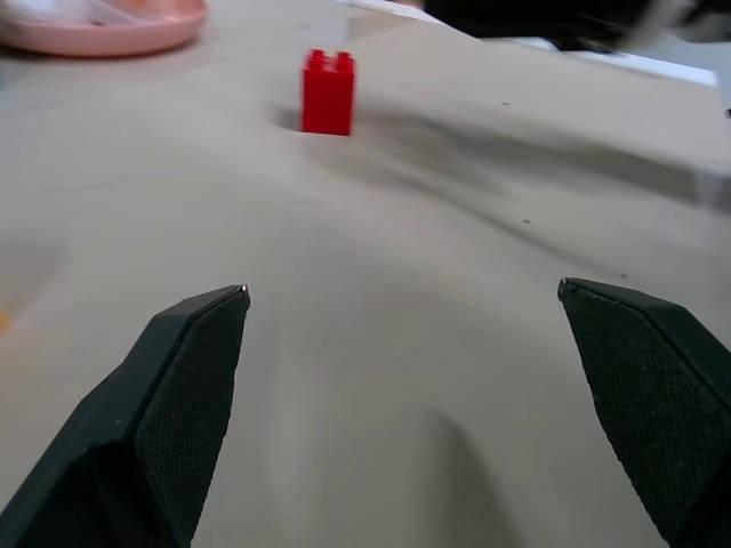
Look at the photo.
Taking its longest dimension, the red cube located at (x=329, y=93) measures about 4.5 cm.
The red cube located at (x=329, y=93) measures 3.0 cm across.
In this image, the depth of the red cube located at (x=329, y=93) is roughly 25.3 cm.
